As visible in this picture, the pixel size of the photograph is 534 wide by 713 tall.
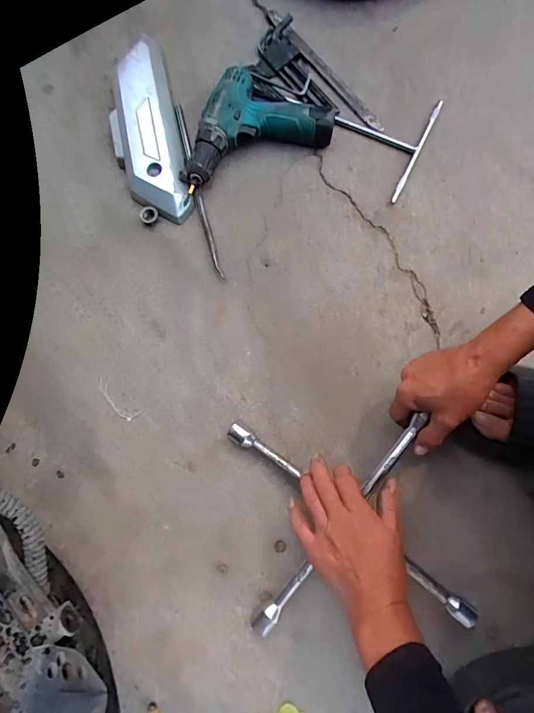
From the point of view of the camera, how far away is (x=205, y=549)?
485 millimetres

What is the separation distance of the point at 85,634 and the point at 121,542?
9.6cm

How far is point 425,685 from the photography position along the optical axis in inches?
11.64

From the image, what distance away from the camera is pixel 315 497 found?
40.6 centimetres

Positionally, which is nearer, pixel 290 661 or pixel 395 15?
pixel 290 661

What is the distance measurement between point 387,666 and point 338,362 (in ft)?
1.08

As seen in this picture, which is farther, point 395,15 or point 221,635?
point 395,15

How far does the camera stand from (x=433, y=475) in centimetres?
49.9

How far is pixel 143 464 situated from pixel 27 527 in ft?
0.62

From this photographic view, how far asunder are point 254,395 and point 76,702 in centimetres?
33.9

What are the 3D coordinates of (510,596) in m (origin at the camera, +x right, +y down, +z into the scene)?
(0.297, 0.292, 0.460)

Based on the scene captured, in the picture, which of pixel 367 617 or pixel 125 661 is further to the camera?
pixel 125 661

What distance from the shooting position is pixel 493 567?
46.9 centimetres

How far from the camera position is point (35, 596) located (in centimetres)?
30.2

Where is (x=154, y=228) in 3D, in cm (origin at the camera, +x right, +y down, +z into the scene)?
(-16.5, -18.8, 55.5)

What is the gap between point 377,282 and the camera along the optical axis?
0.55 m

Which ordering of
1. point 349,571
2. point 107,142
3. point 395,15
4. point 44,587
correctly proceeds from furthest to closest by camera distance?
point 395,15
point 107,142
point 349,571
point 44,587

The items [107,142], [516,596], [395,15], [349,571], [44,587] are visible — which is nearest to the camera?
[44,587]

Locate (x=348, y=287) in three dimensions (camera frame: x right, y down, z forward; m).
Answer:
(0.117, -0.099, 0.543)

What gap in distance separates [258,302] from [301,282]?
0.228 ft

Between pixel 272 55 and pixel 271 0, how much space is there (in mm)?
87

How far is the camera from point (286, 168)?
1.853 ft

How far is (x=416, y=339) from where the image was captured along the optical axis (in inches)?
20.86
